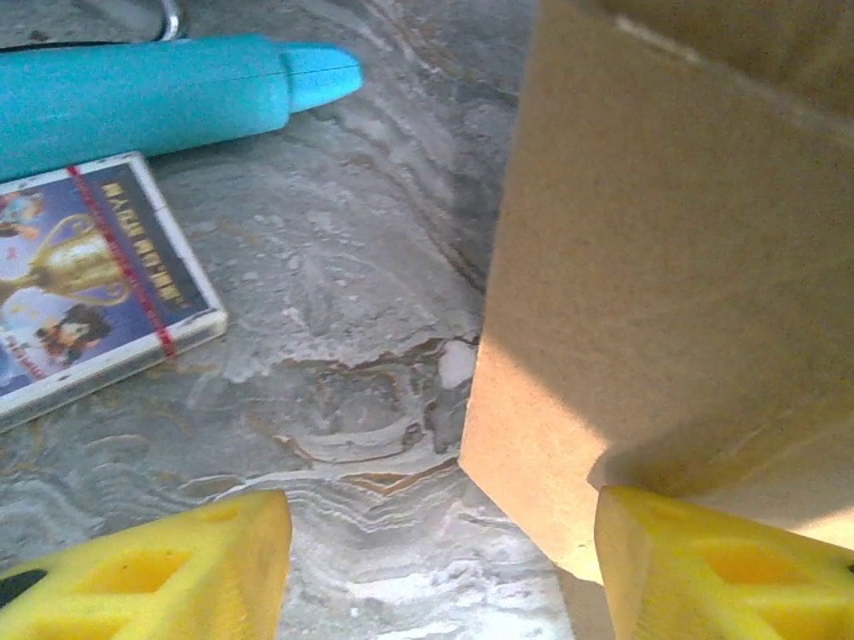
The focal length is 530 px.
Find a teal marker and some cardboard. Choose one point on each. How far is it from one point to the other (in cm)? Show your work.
Teal marker: at (75, 103), depth ≈ 14.6 cm
Cardboard: at (669, 340), depth ≈ 6.7 cm
Offset in the image plane ≈ 14.6 cm
Depth offset = 14.6 − 6.7 = 7.9 cm
Distance = √(offset in the image plane² + depth offset²) = √(14.6² + 7.9²) = 16.6 cm
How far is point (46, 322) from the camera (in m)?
0.14
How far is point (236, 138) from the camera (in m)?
0.18
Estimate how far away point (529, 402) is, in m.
0.11
